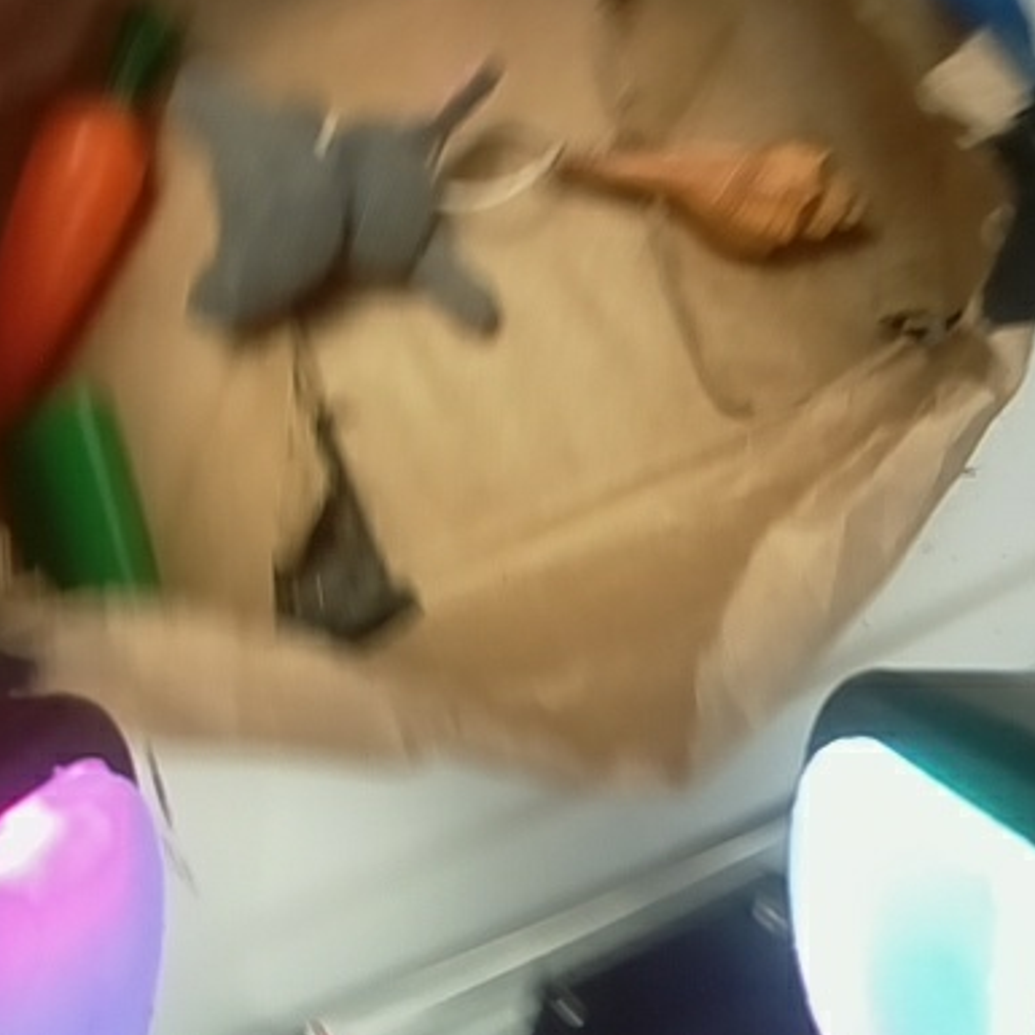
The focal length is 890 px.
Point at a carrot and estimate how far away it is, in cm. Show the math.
Pixel: (84, 176)
Opposite edges: (6, 429), (137, 5)
Size in pixels = sqrt((137 - 6)^2 + (429 - 5)^2) = 444 px
Real size: about 12.3 cm
Distance from the camera = focal length * real size / size in pixels = 890 * 12.3 / 444 = 24.7 cm
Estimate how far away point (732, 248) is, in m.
0.236
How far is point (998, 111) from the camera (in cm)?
13.5
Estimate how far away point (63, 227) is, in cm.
23.3
